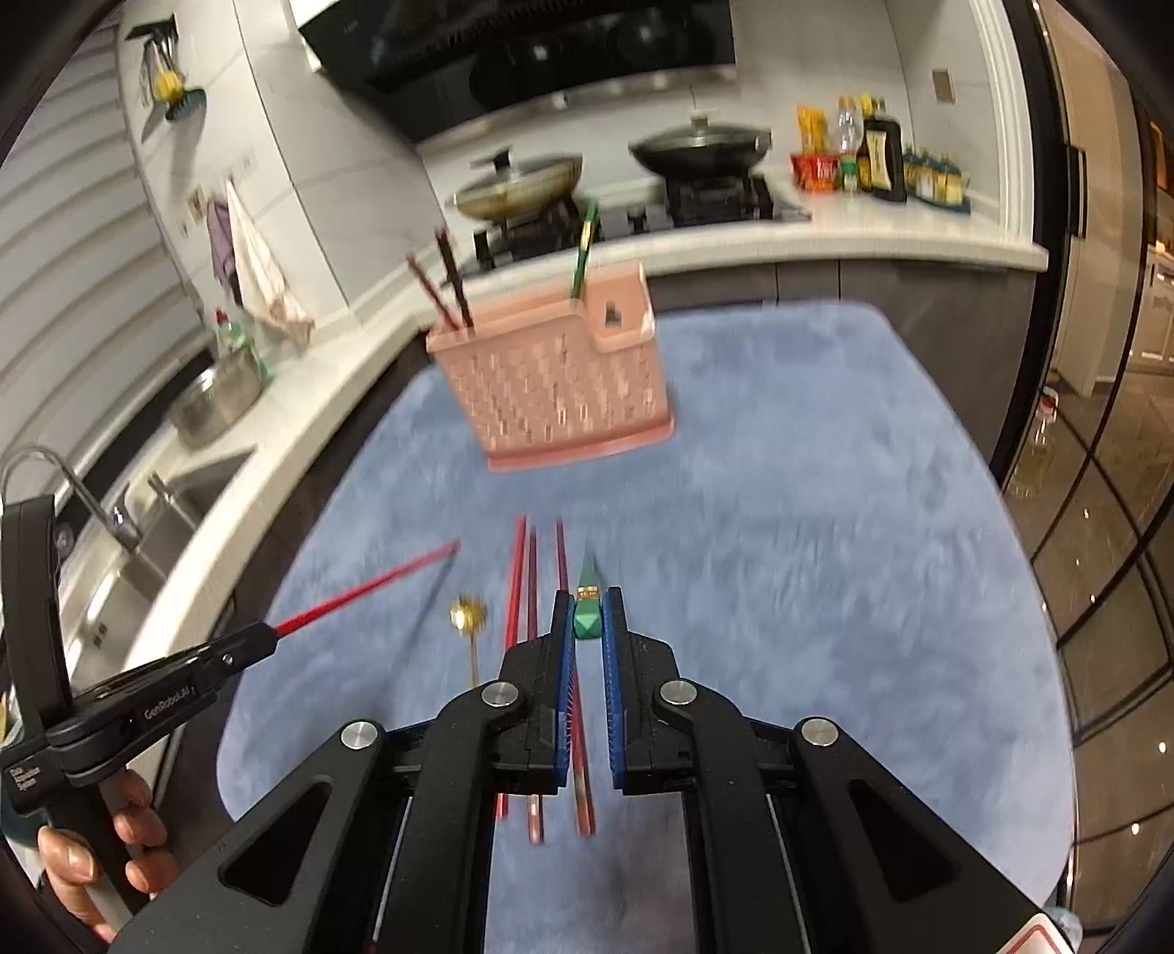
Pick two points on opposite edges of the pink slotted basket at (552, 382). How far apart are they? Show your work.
True size ≈ 16.6 cm
Edges: (529, 287), (577, 460)
Size in pixels = √((577 − 529)² + (460 − 287)²) = 180 px
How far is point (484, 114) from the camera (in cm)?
85.5
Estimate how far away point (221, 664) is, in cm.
14.1
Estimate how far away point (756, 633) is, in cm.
26.1
